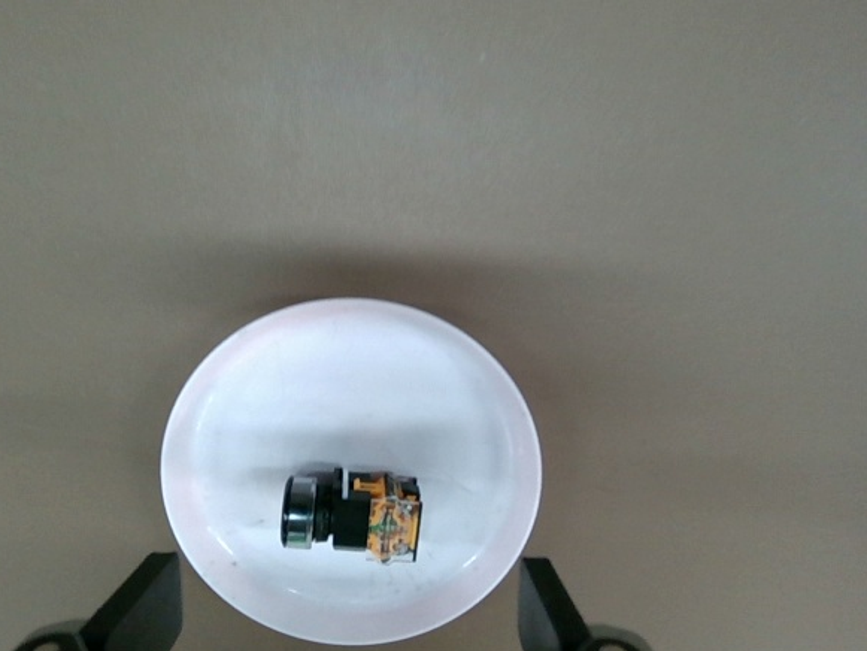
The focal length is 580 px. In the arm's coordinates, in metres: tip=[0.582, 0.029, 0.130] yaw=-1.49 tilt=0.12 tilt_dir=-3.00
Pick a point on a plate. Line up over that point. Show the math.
Plate: at (354, 384)
Where the gripper would land: (367, 419)
Error right in the picture ≈ -0.006 m
Error up in the picture ≈ 0.019 m
Picture right, in the arm's axes = (cos(yaw), sin(yaw)) = (cos(-1.49), sin(-1.49)) = (0.081, -0.997)
Picture up, in the arm's axes = (-sin(yaw), cos(yaw)) = (0.997, 0.081)
Move = error right * picture right + error up * picture up = -0.006 * (0.081, -0.997) + 0.019 * (0.997, 0.081) = (0.018, 0.008) m
New position = tip + move = (0.582, 0.029) + (0.018, 0.008) = (0.600, 0.037) m
Length of the move = sqrt(0.018^2 + 0.008^2) = 0.01970 m
Lined up before the move (within 0.02 m)? 0.01970 < 0.02, so yes
